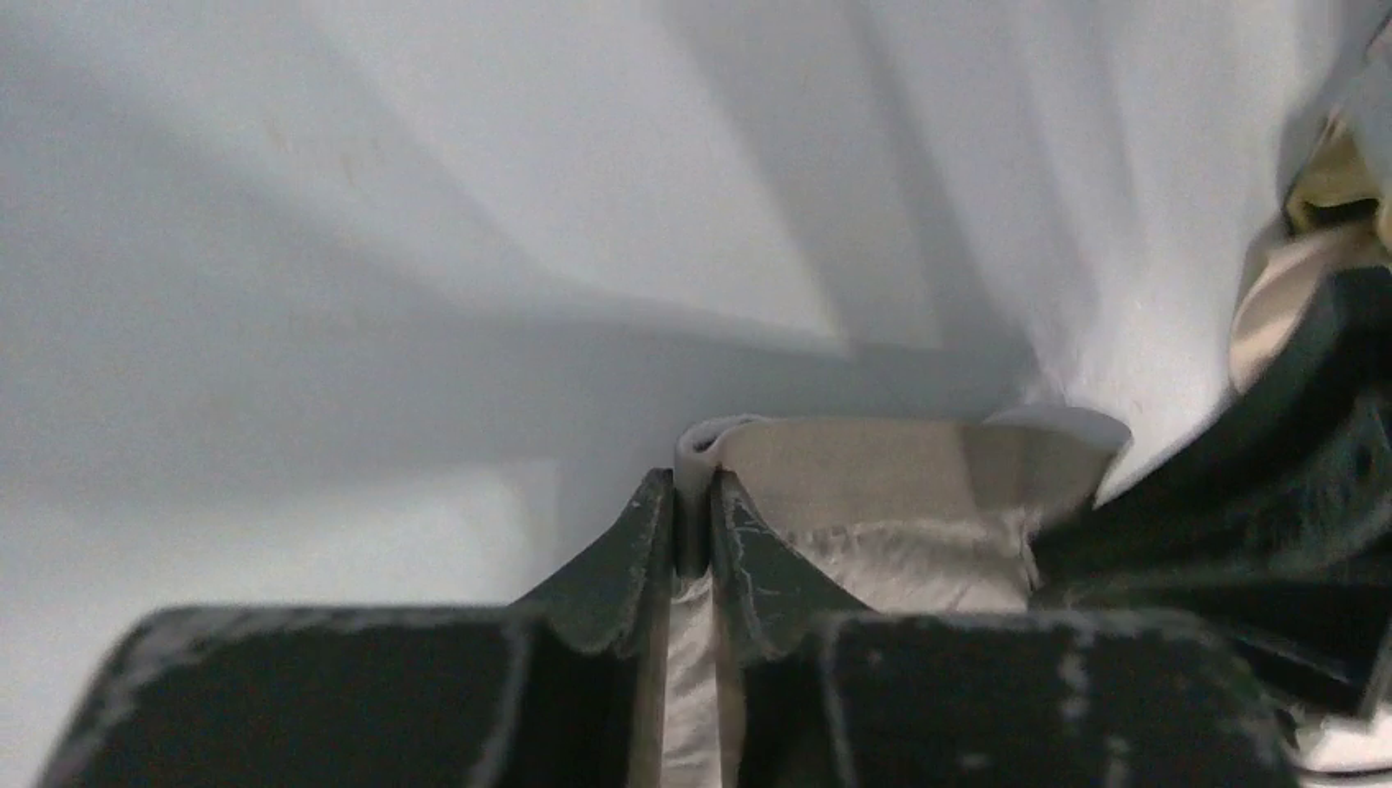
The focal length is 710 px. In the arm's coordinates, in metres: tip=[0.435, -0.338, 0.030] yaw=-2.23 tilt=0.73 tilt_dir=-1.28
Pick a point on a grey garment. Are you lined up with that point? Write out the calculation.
Grey garment: at (906, 499)
Going straight down, the gripper lands at: (682, 476)
Gap right in the image ≈ 0.076 m
Gap up in the image ≈ -0.027 m
Image right, in the arm's axes = (cos(yaw), sin(yaw)) = (cos(-2.23), sin(-2.23)) = (-0.612, -0.790)
Image up, in the arm's axes = (-sin(yaw), cos(yaw)) = (0.790, -0.612)
Move = gap right · image right + gap up · image up = 0.076 · (-0.612, -0.790) + (-0.027) · (0.790, -0.612) = (-0.068, -0.044) m
Goal = tip + move = (0.435, -0.338) + (-0.068, -0.044) = (0.367, -0.382) m
Distance to move = √((-0.068)² + (-0.044)²) = 0.081 m
Lined up (within 0.02 m)? 0.081 ≥ 0.02, so no
